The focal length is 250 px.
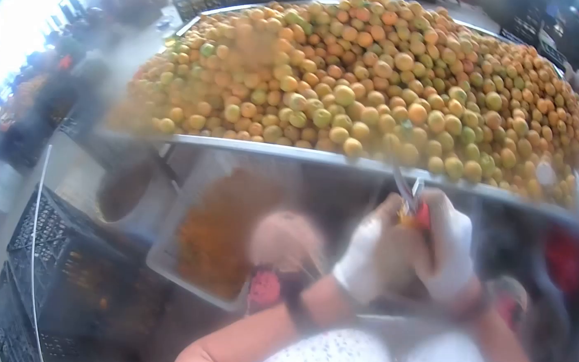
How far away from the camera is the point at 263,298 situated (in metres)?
0.426

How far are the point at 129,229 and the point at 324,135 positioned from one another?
72.0cm

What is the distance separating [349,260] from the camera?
261 mm

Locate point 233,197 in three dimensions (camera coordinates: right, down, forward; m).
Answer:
(-0.199, 0.058, 0.890)

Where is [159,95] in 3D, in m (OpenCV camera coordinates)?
(-0.440, -0.299, 0.753)

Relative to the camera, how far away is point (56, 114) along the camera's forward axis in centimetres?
195.9

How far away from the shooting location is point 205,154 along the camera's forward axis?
95.9cm

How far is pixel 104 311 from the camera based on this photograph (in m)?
0.646

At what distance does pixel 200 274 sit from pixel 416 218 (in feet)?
2.362

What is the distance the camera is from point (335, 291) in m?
0.257

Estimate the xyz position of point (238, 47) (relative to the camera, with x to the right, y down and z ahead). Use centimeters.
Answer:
(-16.3, -45.1, 75.4)

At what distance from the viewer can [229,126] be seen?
2.261 feet

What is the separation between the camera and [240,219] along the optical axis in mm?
859

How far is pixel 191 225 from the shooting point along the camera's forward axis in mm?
815

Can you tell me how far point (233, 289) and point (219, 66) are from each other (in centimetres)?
74.0
